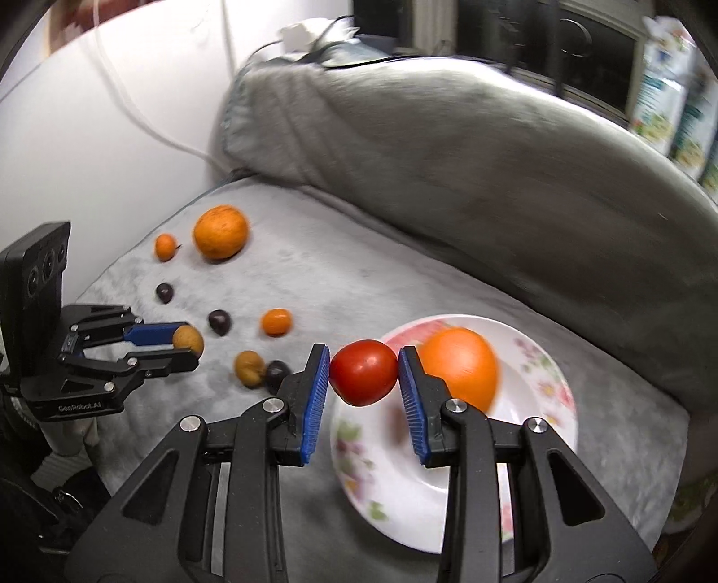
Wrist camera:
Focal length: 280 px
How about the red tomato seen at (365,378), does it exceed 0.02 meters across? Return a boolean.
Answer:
true
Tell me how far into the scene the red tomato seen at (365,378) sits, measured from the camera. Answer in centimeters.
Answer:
Roughly 11.6 centimeters.
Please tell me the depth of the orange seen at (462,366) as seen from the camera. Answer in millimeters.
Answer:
149 millimeters from the camera.
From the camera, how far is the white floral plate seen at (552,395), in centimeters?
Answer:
16.3 centimeters.
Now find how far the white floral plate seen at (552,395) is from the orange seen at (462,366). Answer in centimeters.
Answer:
I'd say 9.8 centimeters.
